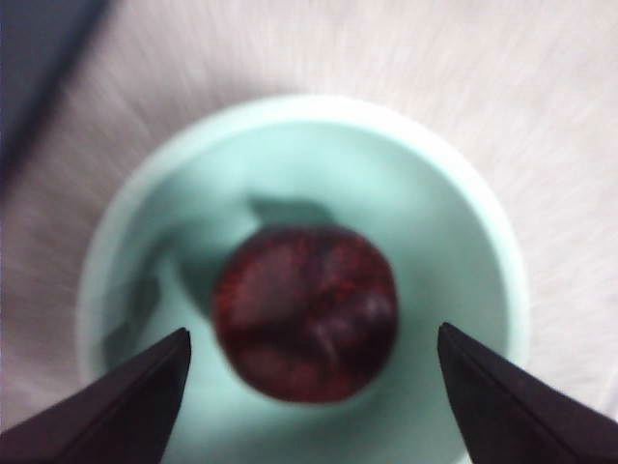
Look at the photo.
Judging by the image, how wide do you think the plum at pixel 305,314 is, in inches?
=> Maybe 2 in.
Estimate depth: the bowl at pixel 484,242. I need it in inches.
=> It's 5 in away.
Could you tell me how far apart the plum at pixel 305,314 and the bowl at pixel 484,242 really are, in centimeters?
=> roughly 6 cm
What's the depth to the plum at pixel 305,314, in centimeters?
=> 12 cm.
